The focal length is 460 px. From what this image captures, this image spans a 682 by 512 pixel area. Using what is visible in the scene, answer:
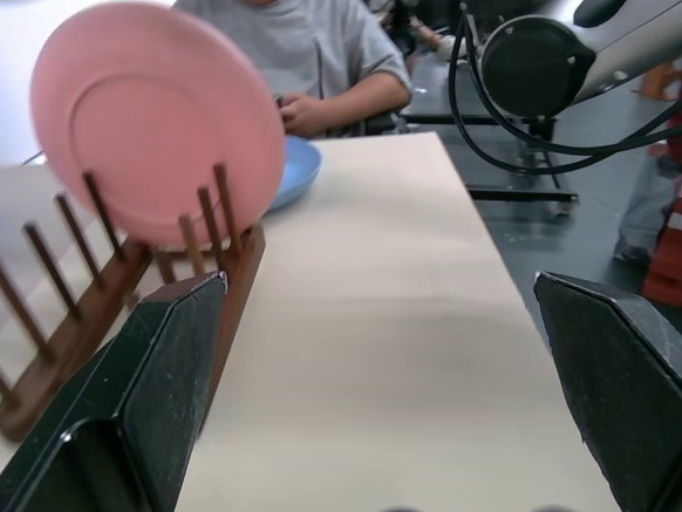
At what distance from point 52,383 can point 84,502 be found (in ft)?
0.896

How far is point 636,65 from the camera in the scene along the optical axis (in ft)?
0.936

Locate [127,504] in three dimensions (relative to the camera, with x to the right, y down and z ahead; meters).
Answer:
(-0.031, 0.036, 0.065)

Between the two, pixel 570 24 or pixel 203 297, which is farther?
pixel 570 24

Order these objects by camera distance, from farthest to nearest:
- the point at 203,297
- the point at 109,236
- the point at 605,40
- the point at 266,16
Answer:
the point at 266,16 → the point at 109,236 → the point at 605,40 → the point at 203,297

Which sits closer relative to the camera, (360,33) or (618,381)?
(618,381)

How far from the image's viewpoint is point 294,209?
18.98 inches

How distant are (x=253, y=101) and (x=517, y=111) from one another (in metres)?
0.190

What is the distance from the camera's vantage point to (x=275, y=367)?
0.302m

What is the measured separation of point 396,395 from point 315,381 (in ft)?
0.169

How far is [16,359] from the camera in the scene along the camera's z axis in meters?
0.319

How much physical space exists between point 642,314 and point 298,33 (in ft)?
3.431

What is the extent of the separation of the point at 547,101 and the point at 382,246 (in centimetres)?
17.3

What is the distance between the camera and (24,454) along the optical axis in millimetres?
56

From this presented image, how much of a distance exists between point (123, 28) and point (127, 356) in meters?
0.311

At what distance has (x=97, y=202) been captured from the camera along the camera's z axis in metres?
0.369

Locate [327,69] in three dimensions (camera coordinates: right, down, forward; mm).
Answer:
(-30, -410, 1022)

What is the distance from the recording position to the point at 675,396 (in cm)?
6.2

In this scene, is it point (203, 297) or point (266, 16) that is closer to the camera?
point (203, 297)

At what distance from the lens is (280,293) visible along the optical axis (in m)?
0.366

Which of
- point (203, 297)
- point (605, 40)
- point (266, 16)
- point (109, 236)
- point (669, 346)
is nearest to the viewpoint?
point (669, 346)

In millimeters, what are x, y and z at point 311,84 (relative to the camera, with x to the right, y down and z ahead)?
(-66, -377, 1024)

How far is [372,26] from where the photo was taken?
1.049 meters
